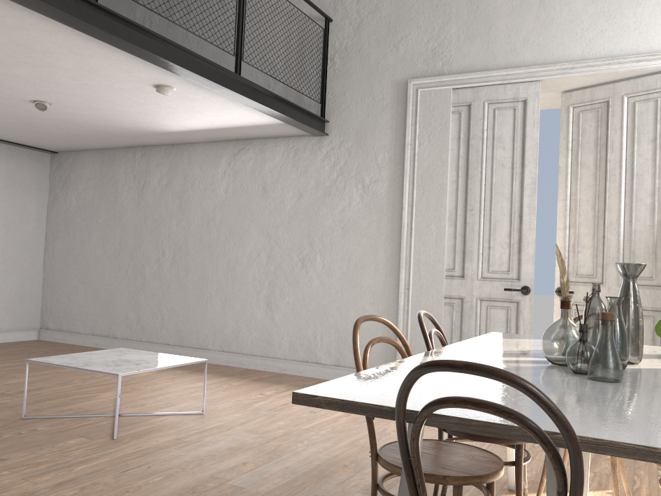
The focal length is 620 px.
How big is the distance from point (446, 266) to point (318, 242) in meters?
1.34

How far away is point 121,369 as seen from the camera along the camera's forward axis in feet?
12.9

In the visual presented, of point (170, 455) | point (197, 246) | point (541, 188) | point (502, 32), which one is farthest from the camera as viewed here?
point (541, 188)

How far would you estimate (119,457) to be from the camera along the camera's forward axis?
11.2 feet

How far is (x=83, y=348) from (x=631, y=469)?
20.1 ft

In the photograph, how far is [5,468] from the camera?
3147 millimetres

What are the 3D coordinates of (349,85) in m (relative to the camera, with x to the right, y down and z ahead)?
(0.19, -1.63, 6.22)

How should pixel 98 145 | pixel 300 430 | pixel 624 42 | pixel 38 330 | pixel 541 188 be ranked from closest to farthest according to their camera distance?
pixel 300 430 → pixel 624 42 → pixel 98 145 → pixel 38 330 → pixel 541 188

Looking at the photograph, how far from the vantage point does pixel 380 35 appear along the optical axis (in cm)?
610

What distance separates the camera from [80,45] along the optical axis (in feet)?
13.1

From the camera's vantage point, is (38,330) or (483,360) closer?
(483,360)

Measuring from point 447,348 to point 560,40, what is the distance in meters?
3.80

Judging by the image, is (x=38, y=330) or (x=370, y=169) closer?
(x=370, y=169)

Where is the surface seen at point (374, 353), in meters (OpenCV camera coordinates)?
(0.42, 1.01, 5.95)

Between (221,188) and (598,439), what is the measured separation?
6.03 meters

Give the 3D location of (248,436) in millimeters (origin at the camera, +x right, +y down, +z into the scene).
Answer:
(-524, 1201, 3952)

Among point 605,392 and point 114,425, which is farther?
point 114,425

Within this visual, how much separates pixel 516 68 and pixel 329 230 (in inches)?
90.6

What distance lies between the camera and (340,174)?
6218mm

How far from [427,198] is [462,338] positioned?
133 cm

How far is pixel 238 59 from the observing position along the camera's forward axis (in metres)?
4.95

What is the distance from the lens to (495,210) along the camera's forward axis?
553 cm

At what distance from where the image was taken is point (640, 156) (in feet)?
16.8
